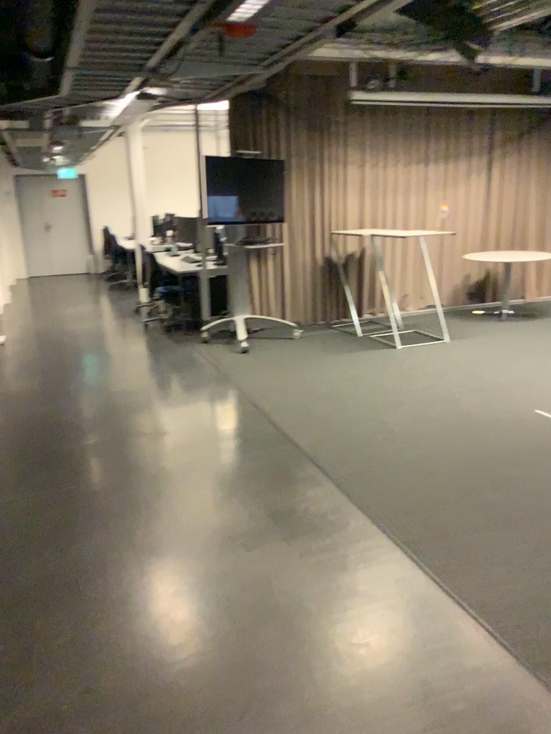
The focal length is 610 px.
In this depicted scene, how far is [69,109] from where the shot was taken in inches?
154

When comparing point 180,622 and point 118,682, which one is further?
point 180,622

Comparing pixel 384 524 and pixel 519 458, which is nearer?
pixel 384 524

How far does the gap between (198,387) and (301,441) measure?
1.37 meters

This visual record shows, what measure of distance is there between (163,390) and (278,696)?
323cm

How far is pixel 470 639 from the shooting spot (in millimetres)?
2096

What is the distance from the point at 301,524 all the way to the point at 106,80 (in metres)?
2.38

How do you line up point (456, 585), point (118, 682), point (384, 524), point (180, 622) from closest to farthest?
point (118, 682)
point (180, 622)
point (456, 585)
point (384, 524)

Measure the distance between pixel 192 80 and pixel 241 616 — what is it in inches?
103

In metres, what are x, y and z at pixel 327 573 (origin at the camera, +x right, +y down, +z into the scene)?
(0.22, 0.89, 2.51)

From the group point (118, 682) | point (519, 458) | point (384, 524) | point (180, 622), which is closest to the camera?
point (118, 682)

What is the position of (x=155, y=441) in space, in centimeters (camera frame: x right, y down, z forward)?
(-77, 53, 391)

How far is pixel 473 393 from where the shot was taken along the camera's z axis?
15.1 ft

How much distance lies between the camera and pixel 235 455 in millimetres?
3691

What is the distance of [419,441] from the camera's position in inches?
150

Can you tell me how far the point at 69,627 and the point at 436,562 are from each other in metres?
1.48

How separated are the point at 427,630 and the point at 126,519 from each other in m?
1.52

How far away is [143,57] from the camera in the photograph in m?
2.61

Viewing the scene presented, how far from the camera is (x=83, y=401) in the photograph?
4.68 meters

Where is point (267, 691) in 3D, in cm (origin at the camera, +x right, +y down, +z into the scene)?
(-2, 105, 192)

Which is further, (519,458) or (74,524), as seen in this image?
(519,458)

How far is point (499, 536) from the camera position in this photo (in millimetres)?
2715

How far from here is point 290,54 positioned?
113 inches
